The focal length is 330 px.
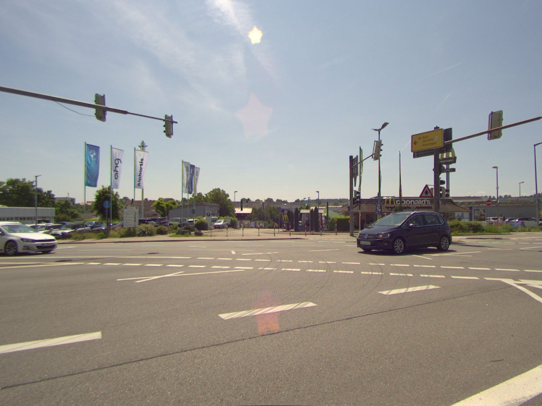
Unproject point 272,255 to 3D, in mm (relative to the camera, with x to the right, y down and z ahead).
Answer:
(63, 1688, 11163)

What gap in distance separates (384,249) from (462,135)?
8686mm

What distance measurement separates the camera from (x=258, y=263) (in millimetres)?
9035

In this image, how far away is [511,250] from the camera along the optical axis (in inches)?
494

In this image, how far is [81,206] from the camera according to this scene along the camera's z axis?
28710 millimetres

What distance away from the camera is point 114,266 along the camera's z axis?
887 centimetres

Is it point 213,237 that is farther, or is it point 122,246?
point 213,237

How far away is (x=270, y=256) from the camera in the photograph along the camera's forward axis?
1105 centimetres

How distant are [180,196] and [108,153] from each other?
10095 millimetres

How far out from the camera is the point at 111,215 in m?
31.9

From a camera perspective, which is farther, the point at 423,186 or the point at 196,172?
the point at 196,172

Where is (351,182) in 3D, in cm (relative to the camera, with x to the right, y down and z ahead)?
(642, -159, 2643)

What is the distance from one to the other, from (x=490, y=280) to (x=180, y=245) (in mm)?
13223

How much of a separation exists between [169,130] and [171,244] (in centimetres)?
554

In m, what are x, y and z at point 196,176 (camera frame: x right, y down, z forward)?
(-9.74, -3.39, 43.84)

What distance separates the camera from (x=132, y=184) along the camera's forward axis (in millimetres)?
31663

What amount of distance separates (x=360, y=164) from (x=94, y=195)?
2785 centimetres

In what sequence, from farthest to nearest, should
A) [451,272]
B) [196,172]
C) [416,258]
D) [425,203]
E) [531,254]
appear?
1. [425,203]
2. [196,172]
3. [531,254]
4. [416,258]
5. [451,272]

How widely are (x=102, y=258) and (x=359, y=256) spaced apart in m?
7.99

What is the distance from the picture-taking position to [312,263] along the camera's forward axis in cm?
927

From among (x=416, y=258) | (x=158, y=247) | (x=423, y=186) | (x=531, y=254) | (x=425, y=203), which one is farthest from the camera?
(x=425, y=203)

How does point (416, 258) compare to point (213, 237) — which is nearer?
point (416, 258)

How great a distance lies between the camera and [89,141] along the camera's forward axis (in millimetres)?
29542
